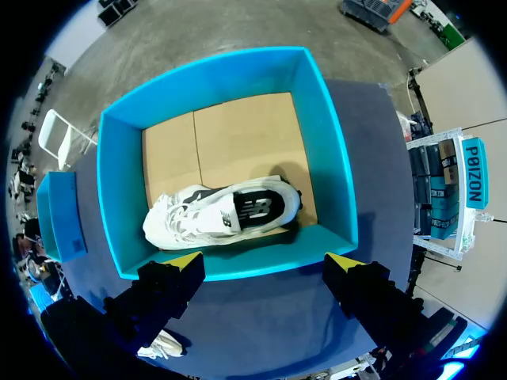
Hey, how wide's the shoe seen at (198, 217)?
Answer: 8.0 cm
